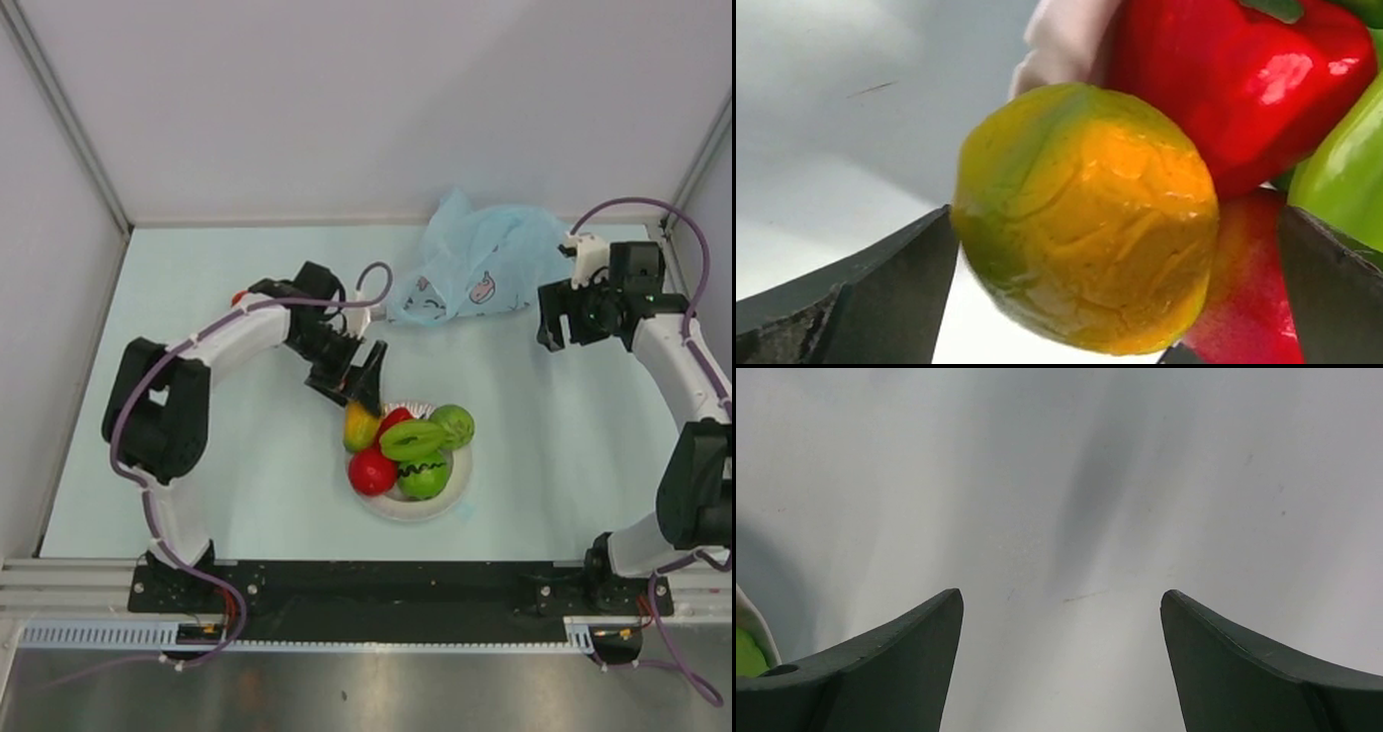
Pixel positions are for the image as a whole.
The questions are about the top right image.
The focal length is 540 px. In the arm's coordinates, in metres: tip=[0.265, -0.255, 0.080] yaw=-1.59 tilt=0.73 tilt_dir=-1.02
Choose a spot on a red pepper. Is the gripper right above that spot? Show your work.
Red pepper: pixel (1241, 63)
Spot straight below the gripper: (1115, 220)
Offset right in the picture ≈ 0.035 m
Offset up in the picture ≈ 0.040 m
Picture right, in the arm's axes = (cos(yaw), sin(yaw)) = (cos(-1.59), sin(-1.59)) = (-0.019, -1.000)
Picture up, in the arm's axes = (-sin(yaw), cos(yaw)) = (1.000, -0.019)
Move = offset right × picture right + offset up × picture up = 0.035 × (-0.019, -1.000) + 0.040 × (1.000, -0.019) = (0.039, -0.036) m
New position = tip + move = (0.265, -0.255) + (0.039, -0.036) = (0.304, -0.291) m
Distance to move = √(0.039² + (-0.036)²) = 0.053 m
Lined up (within 0.02 m)? 0.053 ≥ 0.02, so no
